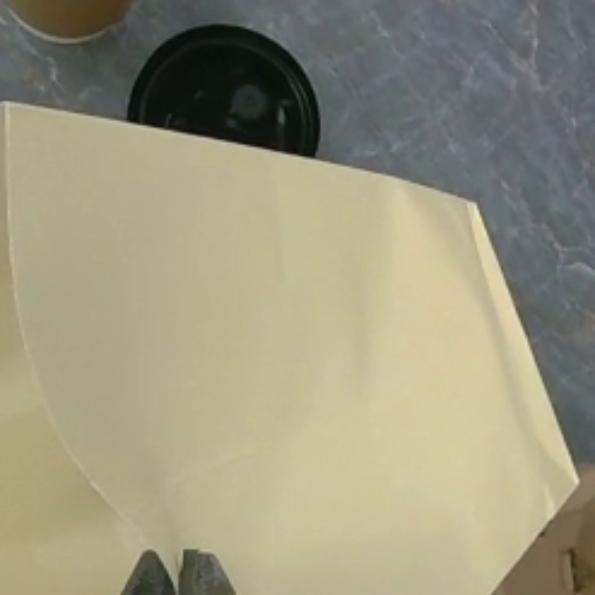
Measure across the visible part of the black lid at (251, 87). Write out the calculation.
Actual size: about 8.1 cm
Edge pixels: (146, 66), (316, 100)
Size in pixels = sqrt((316 - 146)^2 + (100 - 66)^2) = 173 px
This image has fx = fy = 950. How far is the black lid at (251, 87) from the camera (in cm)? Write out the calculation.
Distance from the camera = focal length * actual size / size in pixels = 950 * 8.1 / 173 = 44.5 cm
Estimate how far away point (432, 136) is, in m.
0.49
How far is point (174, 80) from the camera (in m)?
0.44
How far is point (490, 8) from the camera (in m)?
0.49
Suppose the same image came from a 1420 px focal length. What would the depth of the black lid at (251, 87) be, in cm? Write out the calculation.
Distance from the camera = focal length * actual size / size in pixels = 1420 * 8.1 / 173 = 66.5 cm
